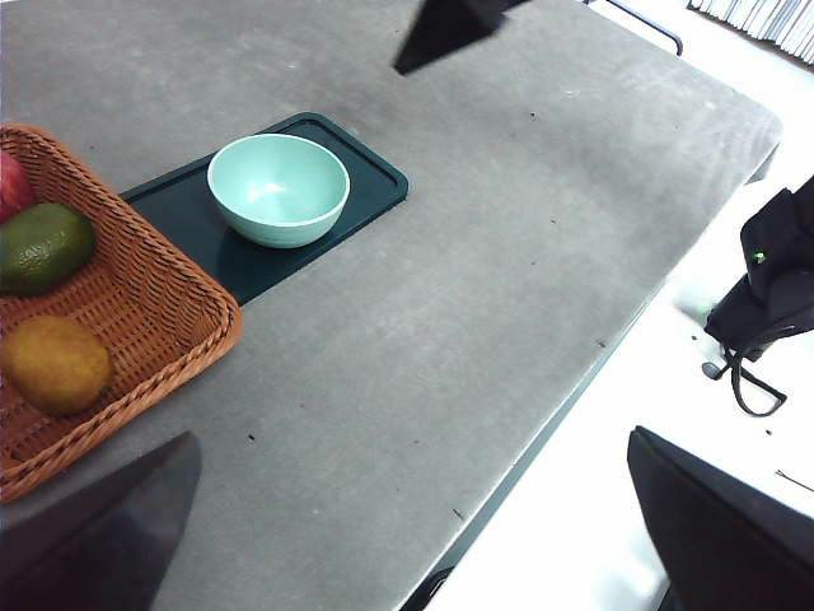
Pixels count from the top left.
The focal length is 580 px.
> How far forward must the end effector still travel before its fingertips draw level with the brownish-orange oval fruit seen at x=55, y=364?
9 in
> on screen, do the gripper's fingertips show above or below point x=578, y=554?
above
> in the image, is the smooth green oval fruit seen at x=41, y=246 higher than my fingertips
yep
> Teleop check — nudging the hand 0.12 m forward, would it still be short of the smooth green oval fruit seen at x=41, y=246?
yep
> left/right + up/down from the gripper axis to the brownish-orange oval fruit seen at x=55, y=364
9 in to the left, 4 in down
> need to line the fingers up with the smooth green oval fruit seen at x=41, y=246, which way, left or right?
left
